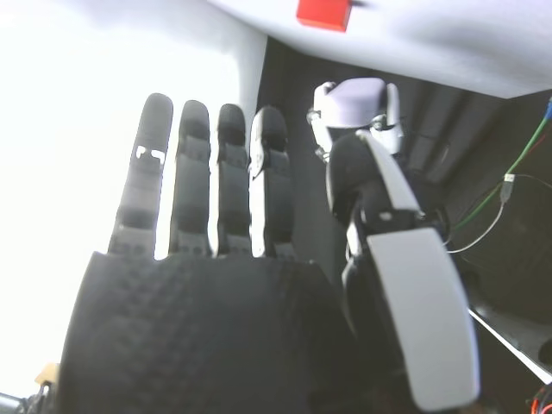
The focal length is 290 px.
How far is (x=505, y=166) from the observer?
2.884ft

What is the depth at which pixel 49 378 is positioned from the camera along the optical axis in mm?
329

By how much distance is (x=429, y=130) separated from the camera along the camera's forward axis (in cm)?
90.5

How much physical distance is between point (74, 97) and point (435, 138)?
37.10 inches

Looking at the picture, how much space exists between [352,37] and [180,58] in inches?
13.44

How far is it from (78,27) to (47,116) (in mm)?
144

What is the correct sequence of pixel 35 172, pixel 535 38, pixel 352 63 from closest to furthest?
pixel 535 38 < pixel 35 172 < pixel 352 63

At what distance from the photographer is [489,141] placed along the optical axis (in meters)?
0.868

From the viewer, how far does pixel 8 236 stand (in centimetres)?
45.0

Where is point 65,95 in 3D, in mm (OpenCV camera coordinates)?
(-350, -211, 446)

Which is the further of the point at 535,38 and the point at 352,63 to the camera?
the point at 352,63

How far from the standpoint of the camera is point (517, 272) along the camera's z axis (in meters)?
0.977

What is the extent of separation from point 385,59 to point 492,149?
480 millimetres

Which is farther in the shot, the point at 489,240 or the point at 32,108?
the point at 489,240

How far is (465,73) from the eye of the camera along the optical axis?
0.596 m

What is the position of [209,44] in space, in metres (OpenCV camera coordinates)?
(-0.164, -0.397, 0.614)

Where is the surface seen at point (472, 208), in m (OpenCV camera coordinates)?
(0.629, -0.065, 0.953)

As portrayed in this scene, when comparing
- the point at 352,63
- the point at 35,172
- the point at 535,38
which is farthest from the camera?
the point at 352,63

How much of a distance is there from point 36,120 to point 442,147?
101.7 centimetres

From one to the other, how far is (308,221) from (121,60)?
74.6cm

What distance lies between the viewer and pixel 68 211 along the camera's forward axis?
513mm

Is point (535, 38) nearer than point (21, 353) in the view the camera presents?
Yes

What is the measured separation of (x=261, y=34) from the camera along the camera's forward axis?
29.40 inches
